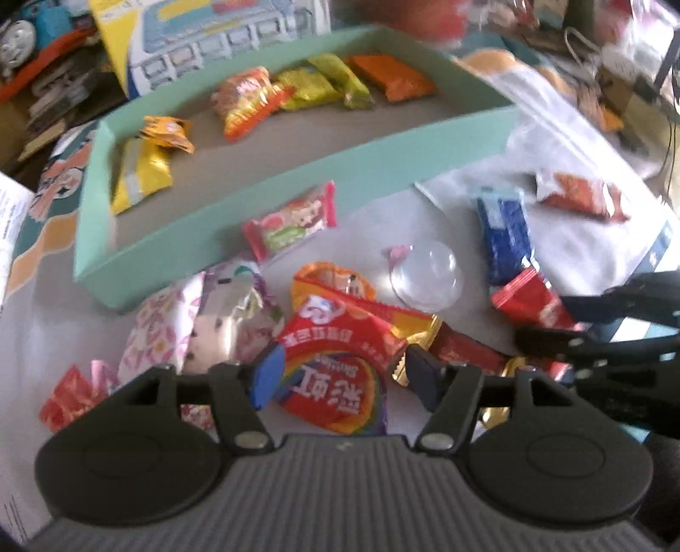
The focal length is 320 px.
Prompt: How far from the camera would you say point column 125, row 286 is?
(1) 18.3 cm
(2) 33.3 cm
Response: 1

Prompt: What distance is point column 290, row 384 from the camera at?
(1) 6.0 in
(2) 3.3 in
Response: 1

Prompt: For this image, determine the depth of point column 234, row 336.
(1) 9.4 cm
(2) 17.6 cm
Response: 2

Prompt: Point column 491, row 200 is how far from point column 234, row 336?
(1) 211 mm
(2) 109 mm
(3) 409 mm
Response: 1

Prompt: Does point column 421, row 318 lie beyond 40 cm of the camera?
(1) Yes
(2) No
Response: 2

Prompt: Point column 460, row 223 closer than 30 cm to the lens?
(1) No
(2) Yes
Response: 2

